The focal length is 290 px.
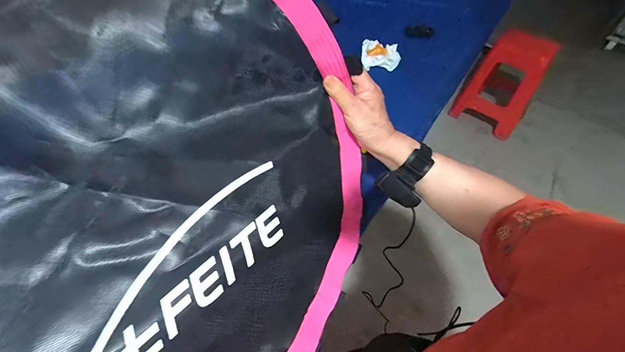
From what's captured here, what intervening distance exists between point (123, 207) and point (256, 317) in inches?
8.47

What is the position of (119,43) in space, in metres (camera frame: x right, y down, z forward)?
(-0.246, -0.169, 0.372)

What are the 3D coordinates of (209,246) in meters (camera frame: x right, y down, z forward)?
(-0.129, 0.088, 0.367)

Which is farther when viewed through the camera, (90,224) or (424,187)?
(424,187)

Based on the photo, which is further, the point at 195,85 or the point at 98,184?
the point at 195,85

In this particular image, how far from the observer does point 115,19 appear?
367mm

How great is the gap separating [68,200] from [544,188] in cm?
206.0

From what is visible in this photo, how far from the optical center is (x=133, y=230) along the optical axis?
348mm

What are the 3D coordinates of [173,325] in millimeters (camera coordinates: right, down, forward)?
(-156, 168, 328)

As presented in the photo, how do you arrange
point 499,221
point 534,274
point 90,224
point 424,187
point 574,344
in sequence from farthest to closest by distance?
1. point 424,187
2. point 499,221
3. point 90,224
4. point 534,274
5. point 574,344

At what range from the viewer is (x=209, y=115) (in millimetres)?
408

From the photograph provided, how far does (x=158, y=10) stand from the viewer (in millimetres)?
366

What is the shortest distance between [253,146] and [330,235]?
174 mm

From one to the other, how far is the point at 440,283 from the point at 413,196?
3.012ft

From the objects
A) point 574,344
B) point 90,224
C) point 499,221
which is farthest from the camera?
point 499,221

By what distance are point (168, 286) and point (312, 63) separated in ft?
1.102

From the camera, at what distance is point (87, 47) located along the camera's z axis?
1.203ft

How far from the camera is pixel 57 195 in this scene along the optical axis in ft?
1.130

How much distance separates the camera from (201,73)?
0.397 m

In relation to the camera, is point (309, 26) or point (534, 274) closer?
point (534, 274)

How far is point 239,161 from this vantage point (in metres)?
0.411

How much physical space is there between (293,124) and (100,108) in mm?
249

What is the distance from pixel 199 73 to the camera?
396 mm
